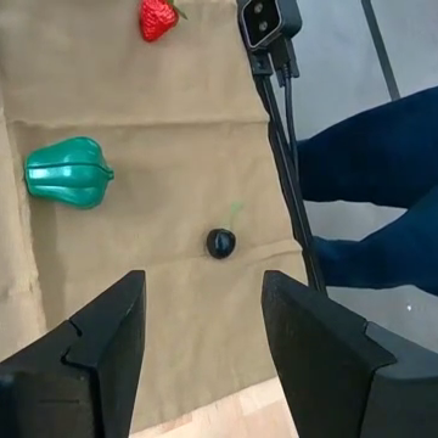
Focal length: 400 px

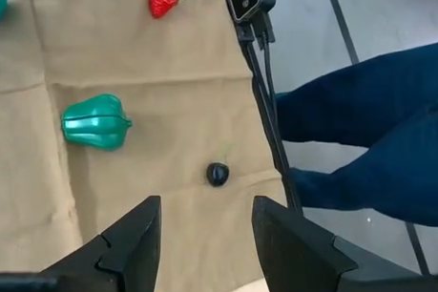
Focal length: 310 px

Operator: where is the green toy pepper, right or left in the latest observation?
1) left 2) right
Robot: 1
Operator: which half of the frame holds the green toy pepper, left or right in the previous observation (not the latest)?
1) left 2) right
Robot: 1
